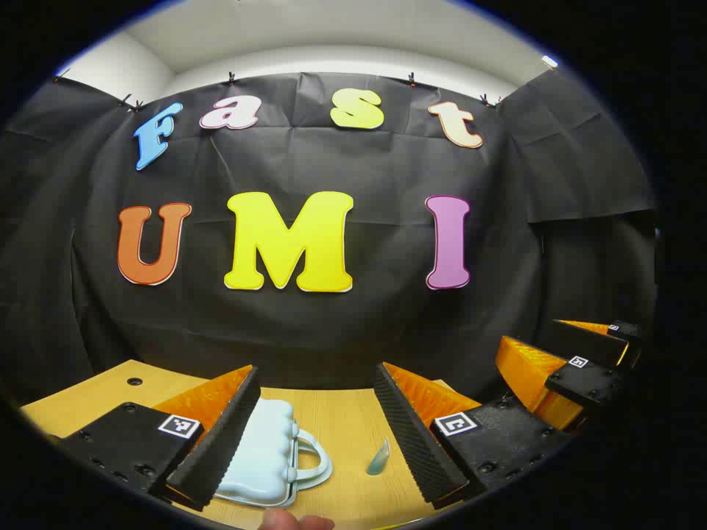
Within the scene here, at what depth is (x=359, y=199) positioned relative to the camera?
1.999ft

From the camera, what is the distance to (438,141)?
658mm

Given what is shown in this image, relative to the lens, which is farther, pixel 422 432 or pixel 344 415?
pixel 344 415

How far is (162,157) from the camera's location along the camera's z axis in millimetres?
502

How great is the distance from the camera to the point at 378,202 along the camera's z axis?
2.029 feet

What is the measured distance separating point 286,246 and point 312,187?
19.7cm

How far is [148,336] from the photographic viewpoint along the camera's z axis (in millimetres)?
481

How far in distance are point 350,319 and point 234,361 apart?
354 millimetres

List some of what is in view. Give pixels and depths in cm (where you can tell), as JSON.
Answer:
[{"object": "thin teal tube", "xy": [379, 458]}, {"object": "small pale blue suitcase", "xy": [263, 456]}, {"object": "wooden table", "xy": [345, 419], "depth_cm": 44.2}]

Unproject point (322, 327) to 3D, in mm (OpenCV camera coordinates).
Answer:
(-75, 184, 575)

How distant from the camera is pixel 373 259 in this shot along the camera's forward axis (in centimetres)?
60.4

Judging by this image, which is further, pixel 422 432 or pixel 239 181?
pixel 239 181

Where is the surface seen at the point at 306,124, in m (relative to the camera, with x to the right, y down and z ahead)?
(-0.128, -0.497, 0.595)

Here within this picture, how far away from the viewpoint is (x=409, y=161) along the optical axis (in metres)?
0.645

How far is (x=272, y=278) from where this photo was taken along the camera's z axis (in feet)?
1.827

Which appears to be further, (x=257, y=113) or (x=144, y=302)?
(x=257, y=113)

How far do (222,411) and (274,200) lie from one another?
58.5 cm

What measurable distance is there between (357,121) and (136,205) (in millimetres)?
788
